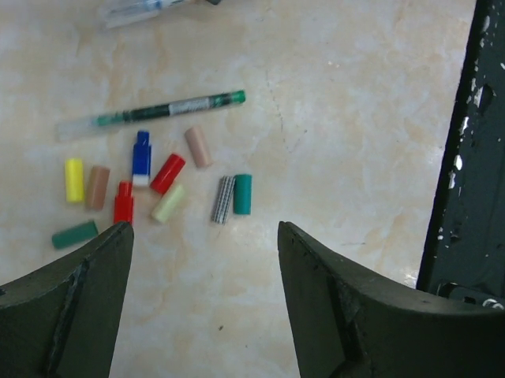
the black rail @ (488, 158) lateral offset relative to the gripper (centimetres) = right 24
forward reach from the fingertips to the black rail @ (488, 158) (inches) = 5
